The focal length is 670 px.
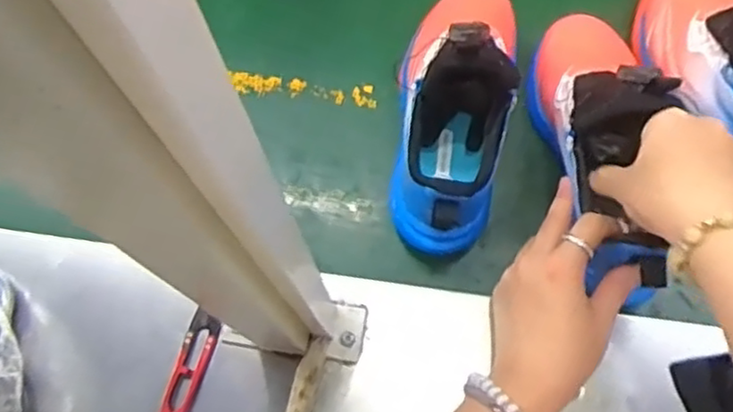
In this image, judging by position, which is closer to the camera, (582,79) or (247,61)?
(582,79)

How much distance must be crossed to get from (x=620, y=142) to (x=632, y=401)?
6.99 inches

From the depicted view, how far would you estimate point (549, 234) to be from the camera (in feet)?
1.49

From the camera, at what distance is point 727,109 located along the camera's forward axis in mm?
482

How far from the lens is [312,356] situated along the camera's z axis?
0.48m

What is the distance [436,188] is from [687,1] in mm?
270

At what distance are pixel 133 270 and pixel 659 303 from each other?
1.325 feet

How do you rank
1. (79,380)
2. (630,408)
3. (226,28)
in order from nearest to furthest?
1. (630,408)
2. (79,380)
3. (226,28)

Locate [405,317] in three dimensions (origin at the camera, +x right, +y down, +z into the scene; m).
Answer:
(0.029, 0.084, 0.510)

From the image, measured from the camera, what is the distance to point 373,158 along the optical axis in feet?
1.85

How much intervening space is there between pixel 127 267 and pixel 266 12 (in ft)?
0.88

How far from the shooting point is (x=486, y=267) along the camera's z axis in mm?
537

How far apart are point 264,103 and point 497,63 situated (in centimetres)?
23.0

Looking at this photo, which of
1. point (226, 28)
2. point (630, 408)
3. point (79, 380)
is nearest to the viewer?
point (630, 408)

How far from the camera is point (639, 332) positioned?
1.645ft

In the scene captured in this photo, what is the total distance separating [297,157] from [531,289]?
23.5 centimetres

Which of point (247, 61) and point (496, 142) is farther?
point (247, 61)

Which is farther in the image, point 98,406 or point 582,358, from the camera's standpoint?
point 98,406

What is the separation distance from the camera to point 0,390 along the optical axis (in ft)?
1.48

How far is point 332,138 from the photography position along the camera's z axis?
1.889 feet

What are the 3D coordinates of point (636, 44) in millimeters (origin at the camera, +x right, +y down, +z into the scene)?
(227, -137, 573)

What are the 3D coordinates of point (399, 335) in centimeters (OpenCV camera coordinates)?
(2.4, 9.7, 50.5)

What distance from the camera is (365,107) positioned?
1.925ft
